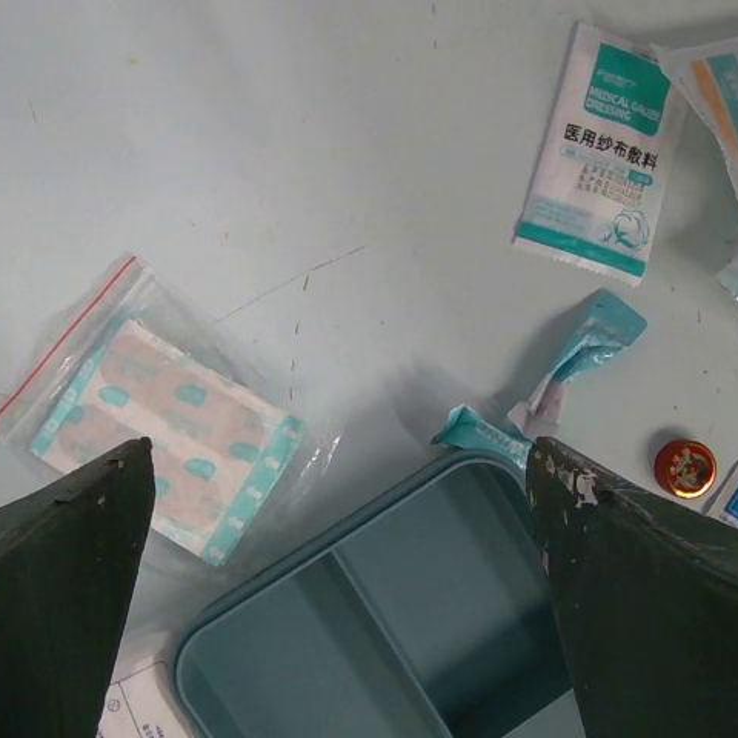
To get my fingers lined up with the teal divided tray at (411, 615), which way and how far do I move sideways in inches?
Right 1.2 in.
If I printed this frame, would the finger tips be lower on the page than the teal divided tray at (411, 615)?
Nope.
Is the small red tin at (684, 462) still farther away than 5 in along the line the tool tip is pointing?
Nope.
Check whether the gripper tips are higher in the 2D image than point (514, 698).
Yep.
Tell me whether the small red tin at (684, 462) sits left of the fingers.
Nope.
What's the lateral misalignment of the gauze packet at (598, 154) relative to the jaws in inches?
Right 4.4 in.
